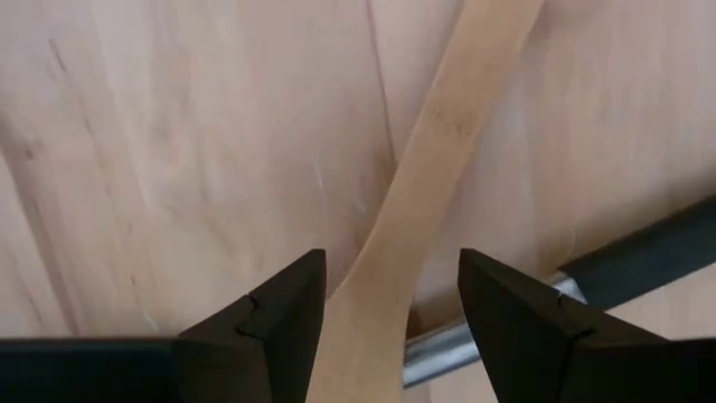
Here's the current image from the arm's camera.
Find the depth of the spot at pixel (37, 303). Roughly is fine. Reply in plain English.
Answer:
I'd estimate 14cm.
the camera and the light wooden slotted spatula @ (431, 146) more than 30cm apart? (Y/N)
Answer:
N
Where along the depth axis is the spot at pixel (212, 270), counting from the camera? Roughly is fine. Reply in plain English.
Answer:
The spot at pixel (212, 270) sits about 13cm away.
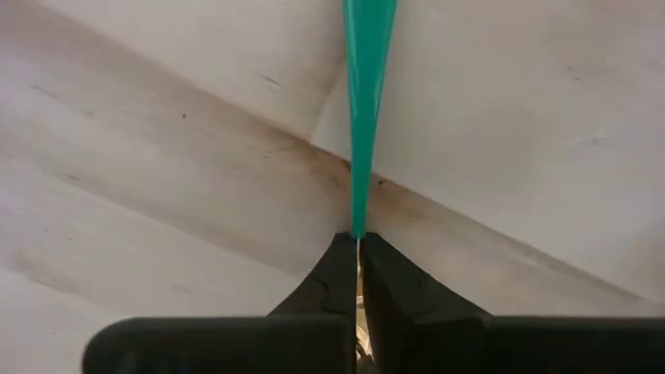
Find the depth of the spot at pixel (177, 206). Roughly is fine. Reply in plain English.
Answer:
I'd estimate 11cm.
the camera and the bowl @ (356, 224) more than 7cm apart? (Y/N)
Answer:
Y
Where along the depth axis is the spot at pixel (35, 195), counting from the camera? Roughly is fine. Reply in plain English.
Answer:
The spot at pixel (35, 195) sits about 11cm away.
